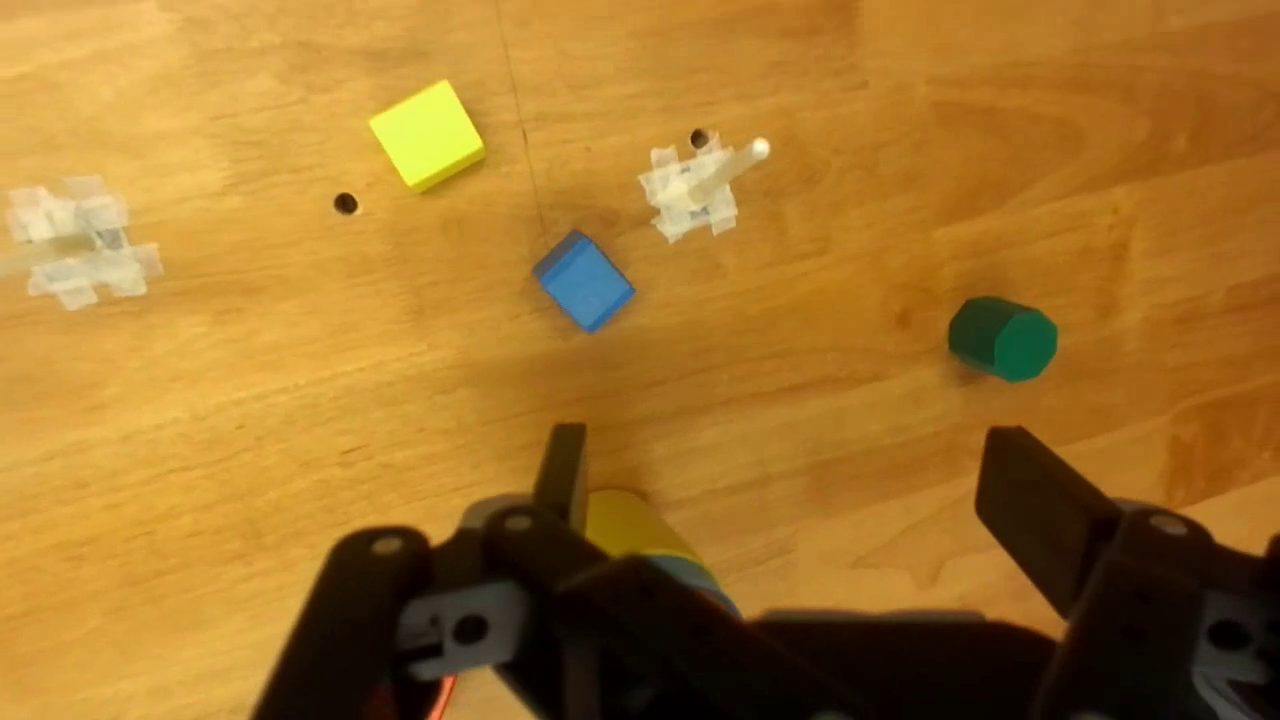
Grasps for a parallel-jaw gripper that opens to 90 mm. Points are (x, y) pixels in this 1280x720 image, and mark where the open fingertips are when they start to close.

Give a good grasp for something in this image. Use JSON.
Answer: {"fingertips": [[964, 383], [1011, 281]]}

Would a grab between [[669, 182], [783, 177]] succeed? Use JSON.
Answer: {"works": true}

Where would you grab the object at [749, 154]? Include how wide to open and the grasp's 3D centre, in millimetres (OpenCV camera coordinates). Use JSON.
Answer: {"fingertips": [[671, 173], [781, 169]], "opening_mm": 45, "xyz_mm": [32, -74, 281]}

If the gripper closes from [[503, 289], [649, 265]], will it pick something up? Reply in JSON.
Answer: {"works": true}

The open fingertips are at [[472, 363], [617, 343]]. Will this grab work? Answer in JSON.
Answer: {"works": false, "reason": "slips"}

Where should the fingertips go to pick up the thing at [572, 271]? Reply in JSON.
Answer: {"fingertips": [[540, 316], [618, 237]]}

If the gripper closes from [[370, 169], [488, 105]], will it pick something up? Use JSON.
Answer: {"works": true}

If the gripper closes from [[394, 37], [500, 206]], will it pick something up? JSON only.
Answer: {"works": true}

